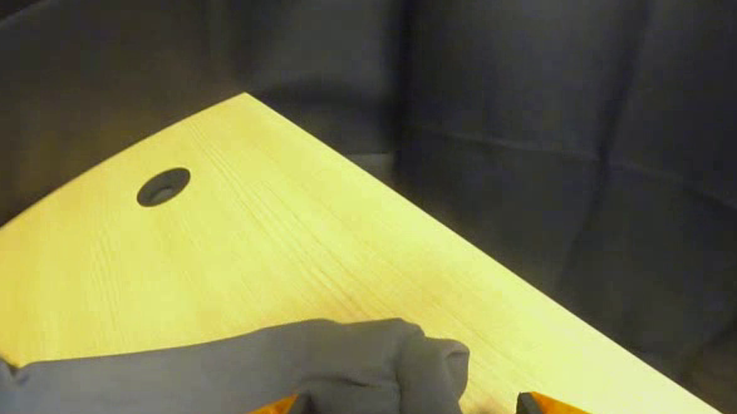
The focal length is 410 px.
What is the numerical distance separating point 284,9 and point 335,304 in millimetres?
369

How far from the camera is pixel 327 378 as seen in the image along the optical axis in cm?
15.8

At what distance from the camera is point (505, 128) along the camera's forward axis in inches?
17.04

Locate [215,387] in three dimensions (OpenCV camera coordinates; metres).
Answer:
(-0.074, 0.094, 0.163)

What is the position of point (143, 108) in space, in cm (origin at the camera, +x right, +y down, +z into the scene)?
(-24.4, -12.3, 37.7)

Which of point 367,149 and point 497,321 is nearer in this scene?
point 497,321

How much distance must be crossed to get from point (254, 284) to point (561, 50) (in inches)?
14.83

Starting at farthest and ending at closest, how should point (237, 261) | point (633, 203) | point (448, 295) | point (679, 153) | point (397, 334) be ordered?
point (633, 203), point (679, 153), point (237, 261), point (448, 295), point (397, 334)

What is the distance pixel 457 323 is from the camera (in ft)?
0.59

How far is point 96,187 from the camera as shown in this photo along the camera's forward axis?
1.096 ft

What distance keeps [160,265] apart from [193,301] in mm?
49

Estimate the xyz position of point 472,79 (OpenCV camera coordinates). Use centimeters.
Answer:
(11.3, -16.4, 42.1)

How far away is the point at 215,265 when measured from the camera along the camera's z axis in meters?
0.24

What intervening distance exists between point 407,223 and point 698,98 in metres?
0.35

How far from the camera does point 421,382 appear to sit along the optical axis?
14.7cm

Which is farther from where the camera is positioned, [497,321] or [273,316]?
[273,316]

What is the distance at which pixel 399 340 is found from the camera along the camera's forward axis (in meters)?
0.17

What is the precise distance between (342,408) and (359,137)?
0.44 m

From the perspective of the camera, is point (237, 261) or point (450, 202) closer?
point (237, 261)

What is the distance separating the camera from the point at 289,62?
0.44 metres

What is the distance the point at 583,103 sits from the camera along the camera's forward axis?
376 mm

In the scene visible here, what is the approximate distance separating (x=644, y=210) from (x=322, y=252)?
0.39 m

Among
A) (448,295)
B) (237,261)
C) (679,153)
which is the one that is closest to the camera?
(448,295)
